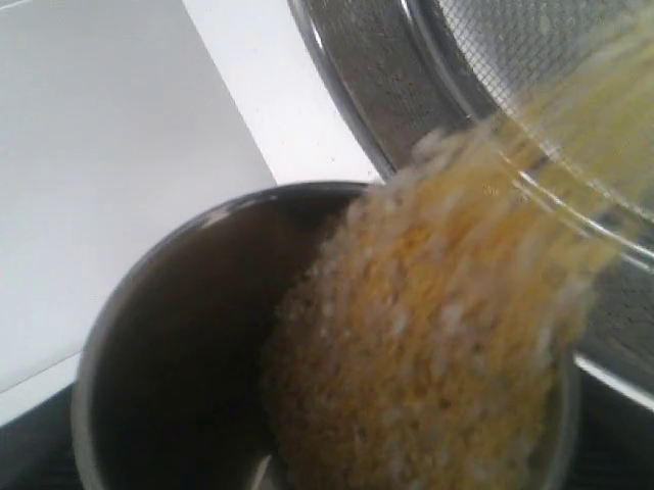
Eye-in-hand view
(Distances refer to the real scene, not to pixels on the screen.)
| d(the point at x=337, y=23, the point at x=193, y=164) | 768 mm |
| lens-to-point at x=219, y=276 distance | 101 mm |
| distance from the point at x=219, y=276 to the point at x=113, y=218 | 805 mm |
